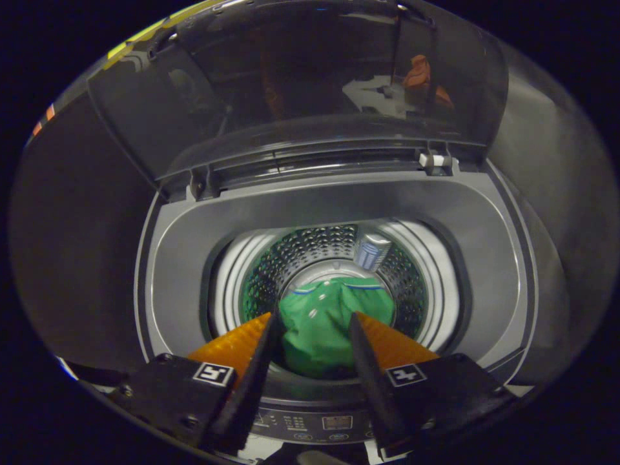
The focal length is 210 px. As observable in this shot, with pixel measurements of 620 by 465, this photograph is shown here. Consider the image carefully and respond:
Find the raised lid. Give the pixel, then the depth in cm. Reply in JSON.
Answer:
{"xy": [299, 84], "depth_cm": 12.4}

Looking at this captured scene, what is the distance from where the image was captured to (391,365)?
2.81 inches

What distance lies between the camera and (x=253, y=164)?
0.185 metres

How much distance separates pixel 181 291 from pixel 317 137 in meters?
0.212

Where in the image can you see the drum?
[409,284]

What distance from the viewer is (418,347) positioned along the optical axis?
8.4 cm

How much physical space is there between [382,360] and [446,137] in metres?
0.212

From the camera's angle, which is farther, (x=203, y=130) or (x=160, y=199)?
(x=160, y=199)

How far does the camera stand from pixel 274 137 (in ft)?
0.540

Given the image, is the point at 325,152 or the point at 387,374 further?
the point at 325,152

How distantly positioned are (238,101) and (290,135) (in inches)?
2.41

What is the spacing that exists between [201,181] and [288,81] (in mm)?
140

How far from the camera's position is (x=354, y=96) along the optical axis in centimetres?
13.2

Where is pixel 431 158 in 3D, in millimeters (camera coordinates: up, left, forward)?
(77, -109, 153)

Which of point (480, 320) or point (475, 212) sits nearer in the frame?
point (480, 320)

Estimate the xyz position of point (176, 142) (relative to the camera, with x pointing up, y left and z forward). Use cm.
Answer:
(10.6, 13.8, 15.9)

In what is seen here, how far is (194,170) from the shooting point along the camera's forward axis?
18.2 cm

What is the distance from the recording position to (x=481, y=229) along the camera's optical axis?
0.438 ft

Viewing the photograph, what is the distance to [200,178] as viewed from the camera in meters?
0.188
